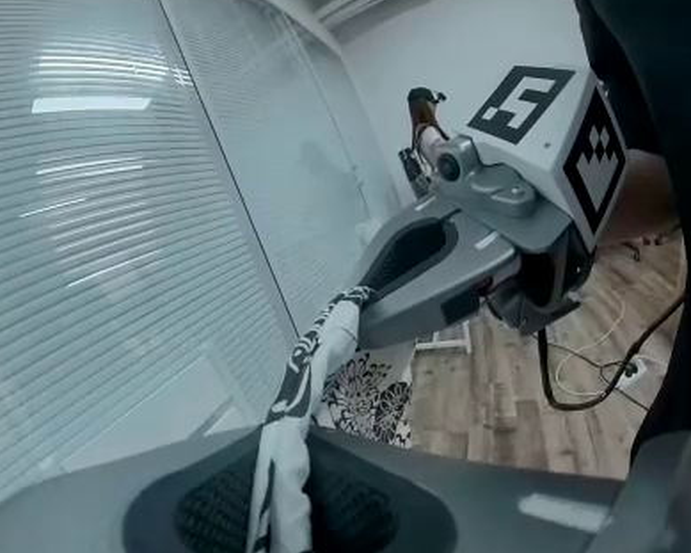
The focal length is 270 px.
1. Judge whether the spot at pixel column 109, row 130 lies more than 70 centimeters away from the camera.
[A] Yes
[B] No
B
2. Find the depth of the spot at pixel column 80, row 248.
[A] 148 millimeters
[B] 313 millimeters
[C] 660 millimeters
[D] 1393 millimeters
B
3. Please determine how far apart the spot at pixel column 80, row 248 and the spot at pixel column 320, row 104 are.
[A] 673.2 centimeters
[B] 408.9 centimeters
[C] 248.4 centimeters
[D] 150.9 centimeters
D
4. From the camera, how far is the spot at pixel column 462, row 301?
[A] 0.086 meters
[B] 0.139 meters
B
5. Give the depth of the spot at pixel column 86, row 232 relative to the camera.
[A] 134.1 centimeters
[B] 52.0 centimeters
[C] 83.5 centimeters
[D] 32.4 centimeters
D
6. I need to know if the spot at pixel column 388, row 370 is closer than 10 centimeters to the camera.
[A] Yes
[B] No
B
